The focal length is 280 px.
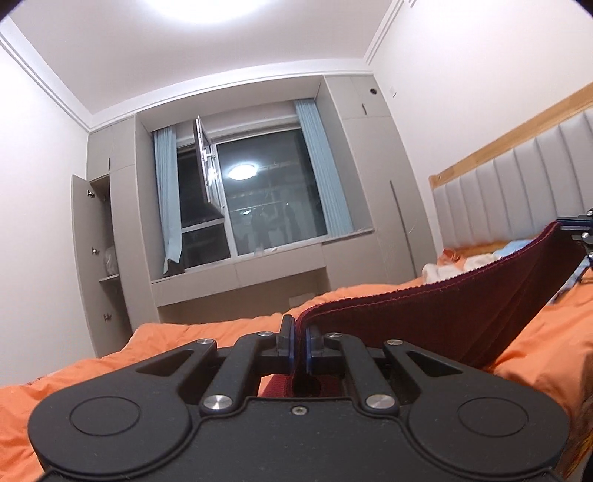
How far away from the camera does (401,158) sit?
2.311 meters

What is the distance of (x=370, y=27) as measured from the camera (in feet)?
6.039

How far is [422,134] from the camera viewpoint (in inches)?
77.52

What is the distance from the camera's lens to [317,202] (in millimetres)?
3071

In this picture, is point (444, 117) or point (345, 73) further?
point (345, 73)

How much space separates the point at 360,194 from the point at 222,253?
1.495m

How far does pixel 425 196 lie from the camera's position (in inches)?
87.77

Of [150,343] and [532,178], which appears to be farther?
[150,343]

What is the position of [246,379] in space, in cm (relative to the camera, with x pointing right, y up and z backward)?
(-1.6, -3.5, -7.3)

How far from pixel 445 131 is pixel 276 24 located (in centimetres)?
160.0

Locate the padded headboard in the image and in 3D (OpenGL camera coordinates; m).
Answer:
[519, 185], at (1.056, 0.345, -1.000)

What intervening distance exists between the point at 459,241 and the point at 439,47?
4.572ft

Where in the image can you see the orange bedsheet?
[208, 334]

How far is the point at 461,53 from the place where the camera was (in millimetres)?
1197

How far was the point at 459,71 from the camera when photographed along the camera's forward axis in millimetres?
1290

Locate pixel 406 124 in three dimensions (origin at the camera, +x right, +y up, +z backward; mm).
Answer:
(940, 1173, -2141)

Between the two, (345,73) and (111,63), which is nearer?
(111,63)

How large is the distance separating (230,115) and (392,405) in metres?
3.120

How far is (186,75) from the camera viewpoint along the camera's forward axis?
2018 millimetres
